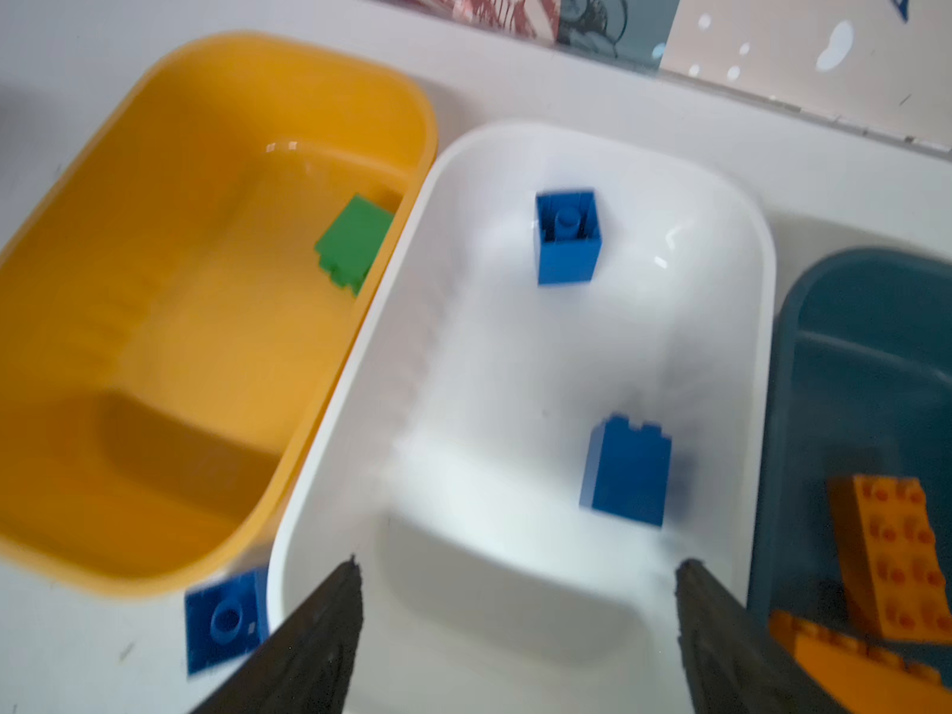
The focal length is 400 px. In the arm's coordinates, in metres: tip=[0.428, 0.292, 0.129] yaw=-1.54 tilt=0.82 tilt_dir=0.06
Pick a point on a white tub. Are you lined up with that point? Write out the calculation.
White tub: pixel (520, 611)
Spot straight below the gripper: (523, 542)
Gap right in the image: about -0.002 m
Gap up in the image: about -0.028 m
Image right, in the arm's axes = (cos(yaw), sin(yaw)) = (cos(-1.54), sin(-1.54)) = (0.031, -1.000)
Image up, in the arm's axes = (-sin(yaw), cos(yaw)) = (1.000, 0.031)
Move = gap right * image right + gap up * image up = -0.002 * (0.031, -1.000) + (-0.028) * (1.000, 0.031) = (-0.028, 0.001) m
Target = tip + move = (0.428, 0.292) + (-0.028, 0.001) = (0.400, 0.293) m
Distance to move = sqrt((-0.028)^2 + 0.001^2) = 0.028 m
Lined up (within 0.02 m)? 0.028 >= 0.02, so no
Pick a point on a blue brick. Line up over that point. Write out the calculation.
Blue brick: pixel (627, 459)
Spot straight below the gripper: (523, 542)
Gap right in the image: about 0.048 m
Gap up in the image: about 0.034 m
Image right, in the arm's axes = (cos(yaw), sin(yaw)) = (cos(-1.54), sin(-1.54)) = (0.031, -1.000)
Image up, in the arm's axes = (-sin(yaw), cos(yaw)) = (1.000, 0.031)
Move = gap right * image right + gap up * image up = 0.048 * (0.031, -1.000) + 0.034 * (1.000, 0.031) = (0.035, -0.047) m
Target = tip + move = (0.428, 0.292) + (0.035, -0.047) = (0.463, 0.245) m
Distance to move = sqrt(0.035^2 + (-0.047)^2) = 0.059 m
Lined up to begin with (within 0.02 m)? 0.059 >= 0.02, so no
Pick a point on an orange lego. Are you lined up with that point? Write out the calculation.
Orange lego: pixel (885, 536)
Spot straight below the gripper: (523, 542)
Gap right in the image: about 0.163 m
Gap up in the image: about 0.002 m
Image right, in the arm's axes = (cos(yaw), sin(yaw)) = (cos(-1.54), sin(-1.54)) = (0.031, -1.000)
Image up, in the arm's axes = (-sin(yaw), cos(yaw)) = (1.000, 0.031)
Move = gap right * image right + gap up * image up = 0.163 * (0.031, -1.000) + 0.002 * (1.000, 0.031) = (0.007, -0.163) m
Target = tip + move = (0.428, 0.292) + (0.007, -0.163) = (0.435, 0.129) m
Distance to move = sqrt(0.007^2 + (-0.163)^2) = 0.163 m
Lined up (within 0.02 m)? 0.163 >= 0.02, so no
